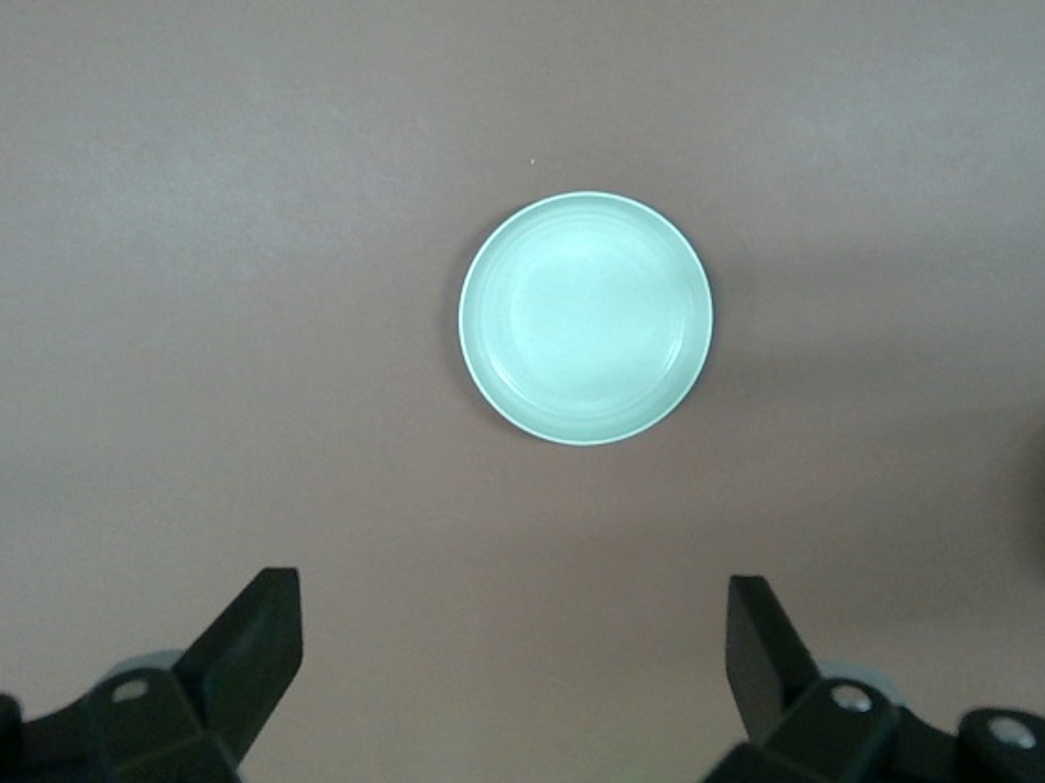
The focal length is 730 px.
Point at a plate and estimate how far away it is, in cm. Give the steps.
Location: (585, 306)
Edges: (461, 343), (709, 293)
Size in the image = √((709 - 461)² + (343 - 293)²) = 253 px
Real size ≈ 18.3 cm
Distance = focal length · real size / size in the image = 730 · 18.3 / 253 = 52.8 cm
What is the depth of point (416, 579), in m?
0.570
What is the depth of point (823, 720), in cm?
9.1
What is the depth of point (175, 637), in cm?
60.1
